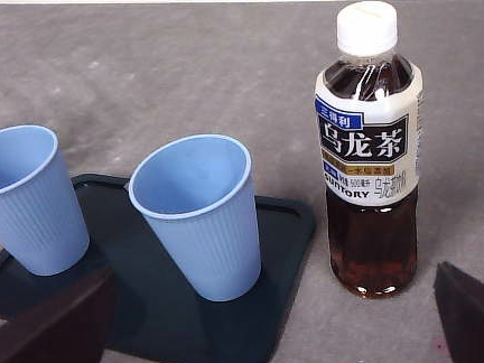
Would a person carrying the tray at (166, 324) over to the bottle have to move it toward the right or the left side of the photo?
right
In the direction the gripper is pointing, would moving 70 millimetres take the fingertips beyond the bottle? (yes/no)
no
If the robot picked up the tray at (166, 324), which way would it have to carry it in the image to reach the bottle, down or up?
up
